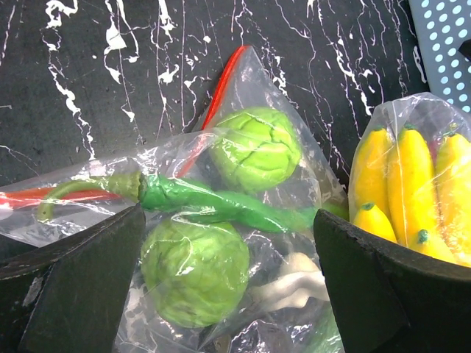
camera to the green pepper distance pls
(in meters)
Answer: 0.177 metres
camera to the round green fruit distance pls
(in meters)
Answer: 0.165 metres
Is the round green fruit more than 0.04 metres in width?
Answer: Yes
Say how far the green pepper at (213,202) is from the round green fruit at (193,270). (in meters)
Answer: 0.041 metres
